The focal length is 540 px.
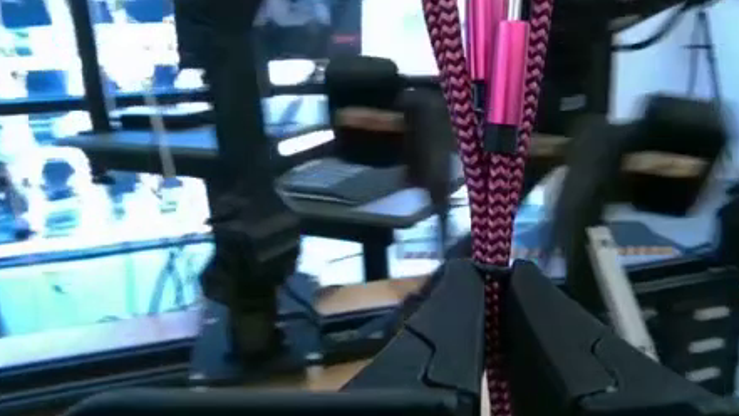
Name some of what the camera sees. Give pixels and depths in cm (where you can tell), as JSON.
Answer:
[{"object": "doubled stretch", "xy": [493, 242], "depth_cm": 9.7}, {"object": "pink-and-black braided USB cable", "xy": [485, 103]}]

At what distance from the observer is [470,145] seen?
0.10 meters

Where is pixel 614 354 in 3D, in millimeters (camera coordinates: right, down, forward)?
(30, 18, 65)

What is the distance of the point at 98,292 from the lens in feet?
8.54

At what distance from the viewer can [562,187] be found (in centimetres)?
21.7

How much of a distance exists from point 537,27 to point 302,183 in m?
0.82

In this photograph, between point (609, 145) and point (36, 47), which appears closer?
point (609, 145)

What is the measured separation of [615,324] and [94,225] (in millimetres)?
3104

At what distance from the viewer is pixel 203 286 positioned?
0.53 m

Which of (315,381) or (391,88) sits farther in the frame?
(315,381)

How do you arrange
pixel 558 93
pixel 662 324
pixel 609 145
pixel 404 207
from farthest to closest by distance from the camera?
pixel 404 207, pixel 662 324, pixel 558 93, pixel 609 145

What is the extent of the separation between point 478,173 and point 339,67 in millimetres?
165

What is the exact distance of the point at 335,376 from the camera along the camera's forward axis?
0.55m

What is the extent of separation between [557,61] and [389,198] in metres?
0.62

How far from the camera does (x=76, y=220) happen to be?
310.5cm

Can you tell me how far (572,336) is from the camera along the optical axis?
0.230ft

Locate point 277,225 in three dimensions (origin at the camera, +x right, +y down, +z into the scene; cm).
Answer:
(-8.3, 1.6, 51.4)

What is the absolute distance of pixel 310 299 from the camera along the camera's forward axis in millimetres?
649
